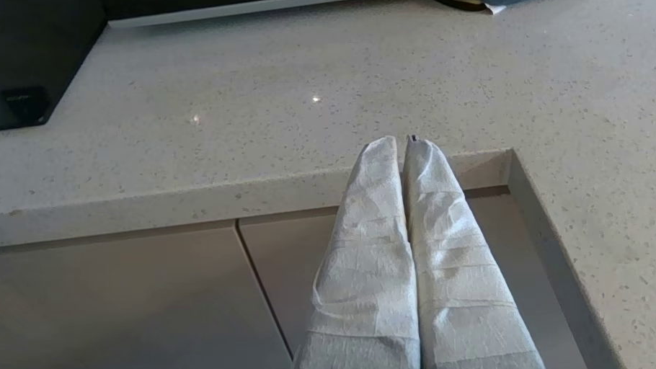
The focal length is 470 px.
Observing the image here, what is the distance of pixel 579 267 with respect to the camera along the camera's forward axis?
0.26m

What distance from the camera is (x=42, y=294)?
0.41 m

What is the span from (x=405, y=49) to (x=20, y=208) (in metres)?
0.35

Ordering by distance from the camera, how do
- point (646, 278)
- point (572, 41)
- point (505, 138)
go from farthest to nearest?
point (572, 41) → point (505, 138) → point (646, 278)

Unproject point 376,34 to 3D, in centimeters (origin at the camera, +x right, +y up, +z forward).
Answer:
(5.0, 15.3, 47.0)

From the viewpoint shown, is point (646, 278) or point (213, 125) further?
point (213, 125)

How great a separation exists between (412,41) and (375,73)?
2.52 inches

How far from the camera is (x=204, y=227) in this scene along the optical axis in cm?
37.0

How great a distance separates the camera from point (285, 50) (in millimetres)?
467

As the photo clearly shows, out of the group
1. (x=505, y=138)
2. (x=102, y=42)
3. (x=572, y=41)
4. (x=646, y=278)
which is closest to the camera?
(x=646, y=278)

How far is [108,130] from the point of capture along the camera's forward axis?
0.41 meters

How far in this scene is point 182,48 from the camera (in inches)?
19.41

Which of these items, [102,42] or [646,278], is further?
[102,42]

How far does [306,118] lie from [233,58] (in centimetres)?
13.2

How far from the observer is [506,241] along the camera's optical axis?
36.1 centimetres

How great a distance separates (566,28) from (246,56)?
0.32 metres

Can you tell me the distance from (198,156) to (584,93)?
316mm

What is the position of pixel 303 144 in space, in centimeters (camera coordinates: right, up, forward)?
(-1.9, 3.1, 36.4)

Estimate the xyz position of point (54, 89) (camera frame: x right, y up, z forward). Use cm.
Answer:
(-26.4, 9.3, 46.0)

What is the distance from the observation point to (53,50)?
520 mm

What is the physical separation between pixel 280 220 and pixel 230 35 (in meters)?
0.24

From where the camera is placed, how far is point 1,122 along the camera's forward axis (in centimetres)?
42.7
